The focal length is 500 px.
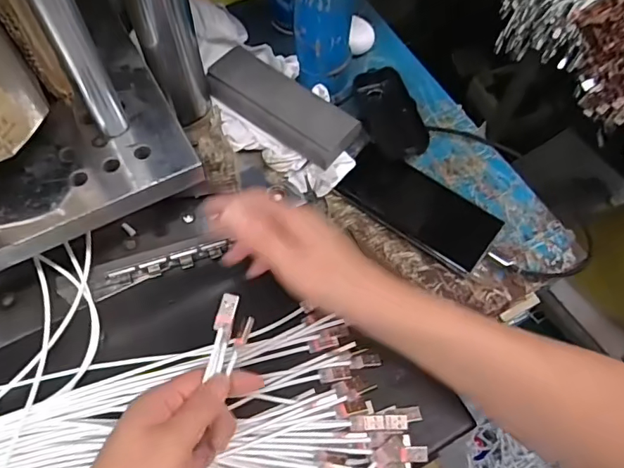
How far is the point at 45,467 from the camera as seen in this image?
37.0 cm

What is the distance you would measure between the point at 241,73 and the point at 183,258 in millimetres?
195

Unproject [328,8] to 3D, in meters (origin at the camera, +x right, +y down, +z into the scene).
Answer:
(0.015, -0.202, 0.467)

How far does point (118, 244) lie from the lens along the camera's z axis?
489mm

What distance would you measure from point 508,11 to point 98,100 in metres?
0.62

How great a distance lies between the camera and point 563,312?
122.4 centimetres

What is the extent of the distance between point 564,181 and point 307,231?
4.593 feet

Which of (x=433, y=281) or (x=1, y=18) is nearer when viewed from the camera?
(x=1, y=18)

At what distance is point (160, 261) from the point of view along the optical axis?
46.2 cm

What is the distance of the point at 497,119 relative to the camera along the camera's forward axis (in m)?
1.66

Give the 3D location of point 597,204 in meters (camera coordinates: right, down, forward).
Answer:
(0.799, -0.081, 1.431)

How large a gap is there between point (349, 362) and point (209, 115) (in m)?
0.28

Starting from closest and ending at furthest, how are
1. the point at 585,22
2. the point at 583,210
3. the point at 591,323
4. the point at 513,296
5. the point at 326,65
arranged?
the point at 513,296, the point at 326,65, the point at 585,22, the point at 591,323, the point at 583,210

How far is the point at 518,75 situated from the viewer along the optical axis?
5.113ft

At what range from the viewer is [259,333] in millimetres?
446

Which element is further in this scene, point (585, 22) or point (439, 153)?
point (585, 22)

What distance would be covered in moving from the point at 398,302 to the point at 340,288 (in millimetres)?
47

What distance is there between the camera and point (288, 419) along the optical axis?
0.40m

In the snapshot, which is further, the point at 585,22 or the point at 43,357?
the point at 585,22

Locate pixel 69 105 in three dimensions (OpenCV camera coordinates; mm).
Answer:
(-192, -101, 402)

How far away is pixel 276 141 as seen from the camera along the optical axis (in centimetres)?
51.7

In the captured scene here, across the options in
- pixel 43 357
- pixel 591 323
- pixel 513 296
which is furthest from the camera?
pixel 591 323

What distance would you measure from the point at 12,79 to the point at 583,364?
1.436 ft
